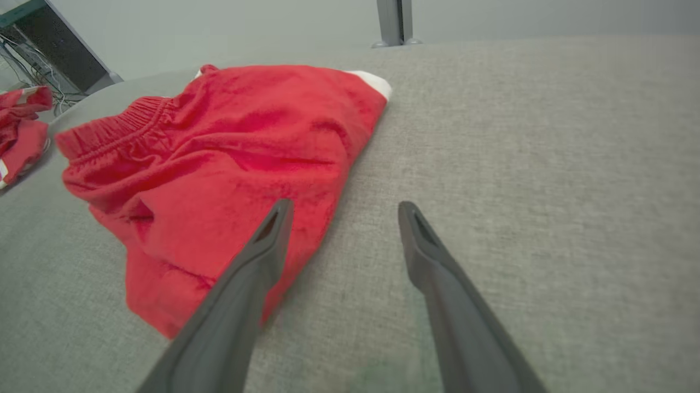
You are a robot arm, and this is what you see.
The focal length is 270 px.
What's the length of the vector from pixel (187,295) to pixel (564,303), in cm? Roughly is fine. 14 cm
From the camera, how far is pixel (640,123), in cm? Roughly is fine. 13 cm
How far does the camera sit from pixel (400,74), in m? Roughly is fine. 0.22 m
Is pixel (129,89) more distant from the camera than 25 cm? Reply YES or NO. YES
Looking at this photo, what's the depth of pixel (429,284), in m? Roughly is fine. 0.08 m
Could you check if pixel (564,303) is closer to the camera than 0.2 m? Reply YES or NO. YES
